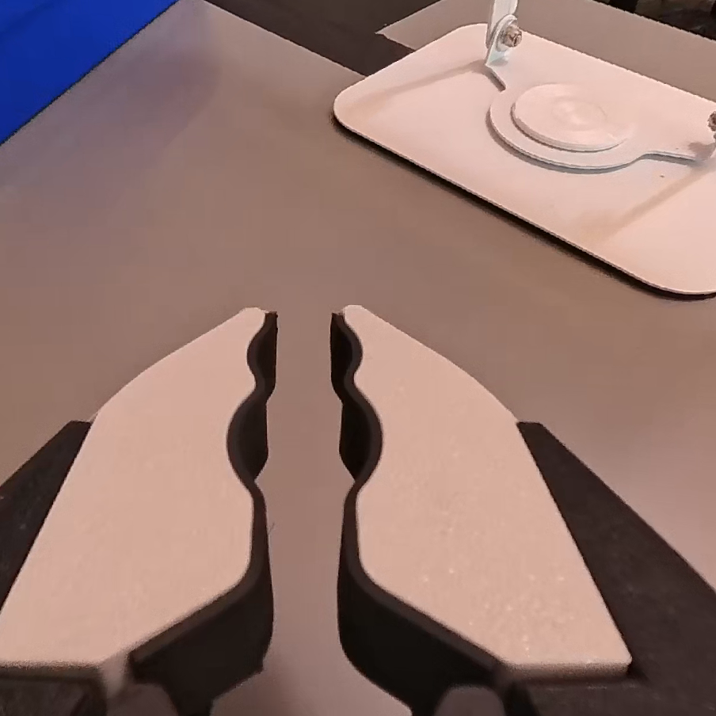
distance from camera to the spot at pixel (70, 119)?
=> Around 34.8 centimeters.
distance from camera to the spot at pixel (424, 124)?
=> Around 35.5 centimeters.
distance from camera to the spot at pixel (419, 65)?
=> Around 39.7 centimeters.
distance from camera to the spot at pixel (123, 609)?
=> Around 6.6 centimeters.
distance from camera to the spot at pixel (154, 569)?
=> Around 7.1 centimeters.
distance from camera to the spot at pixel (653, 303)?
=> Around 28.4 centimeters.
